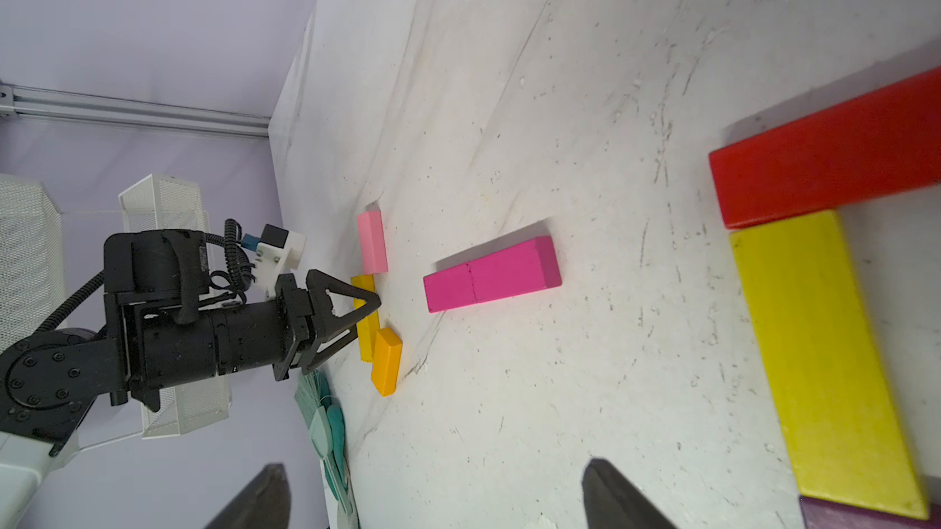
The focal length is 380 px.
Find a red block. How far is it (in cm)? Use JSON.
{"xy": [807, 175], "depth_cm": 12.5}
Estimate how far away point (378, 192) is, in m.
0.394
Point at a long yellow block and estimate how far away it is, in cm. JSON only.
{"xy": [366, 282], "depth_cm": 42.3}
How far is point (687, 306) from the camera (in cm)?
17.0
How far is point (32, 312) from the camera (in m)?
0.462
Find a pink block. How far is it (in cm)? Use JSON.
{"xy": [369, 222], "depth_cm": 38.7}
